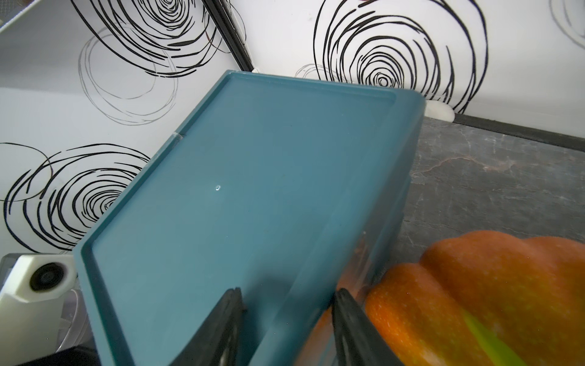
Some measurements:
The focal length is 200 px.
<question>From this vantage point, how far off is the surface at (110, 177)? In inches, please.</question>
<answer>21.1</answer>
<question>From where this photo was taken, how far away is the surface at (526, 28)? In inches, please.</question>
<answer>9.5</answer>
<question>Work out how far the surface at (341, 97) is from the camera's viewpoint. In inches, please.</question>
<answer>5.3</answer>
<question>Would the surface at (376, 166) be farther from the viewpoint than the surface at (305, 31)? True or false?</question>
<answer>false</answer>
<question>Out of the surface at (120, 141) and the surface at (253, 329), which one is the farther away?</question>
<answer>surface at (120, 141)</answer>
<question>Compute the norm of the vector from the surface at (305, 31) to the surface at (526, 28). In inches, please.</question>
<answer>13.7</answer>
